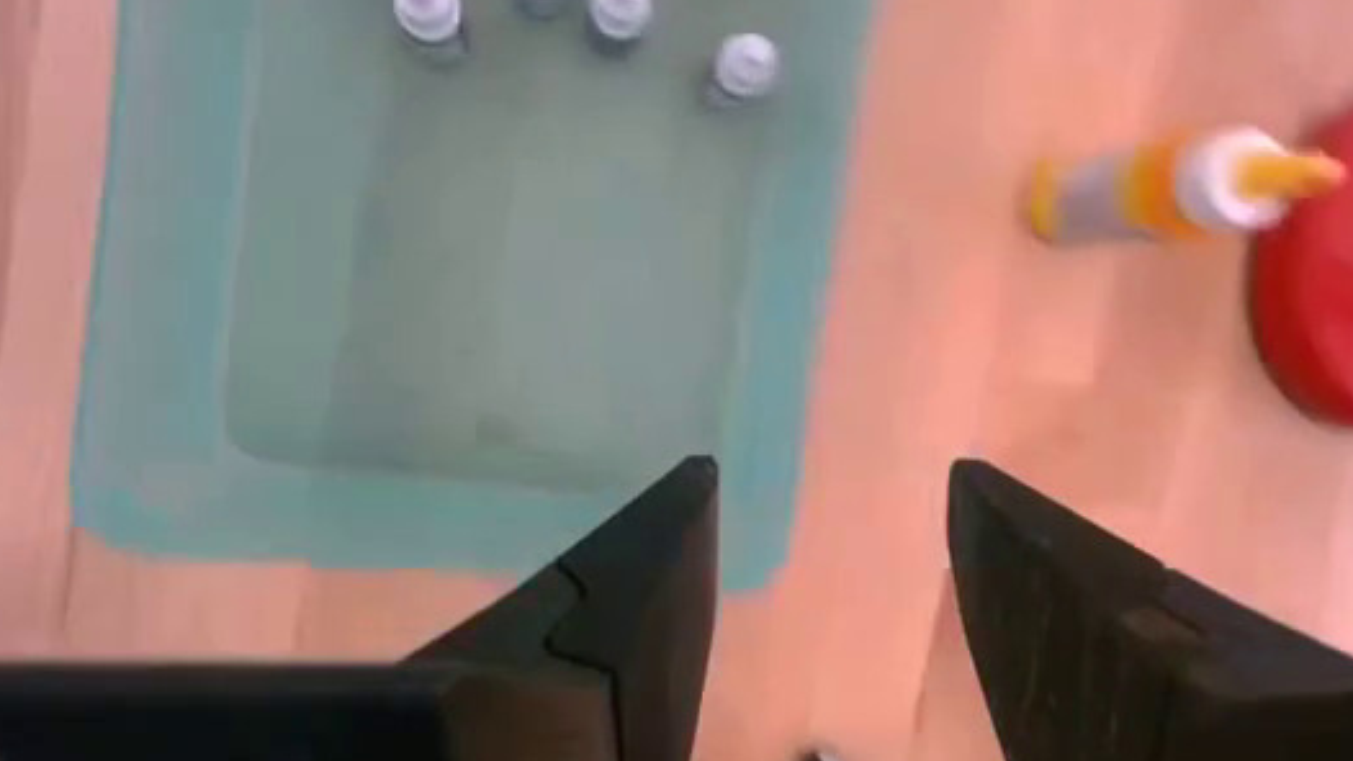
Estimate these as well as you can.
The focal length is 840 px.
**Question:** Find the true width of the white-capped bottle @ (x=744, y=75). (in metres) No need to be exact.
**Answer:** Something like 0.02m.

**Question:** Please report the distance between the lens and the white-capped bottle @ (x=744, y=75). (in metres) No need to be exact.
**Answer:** Somewhere near 0.26m.

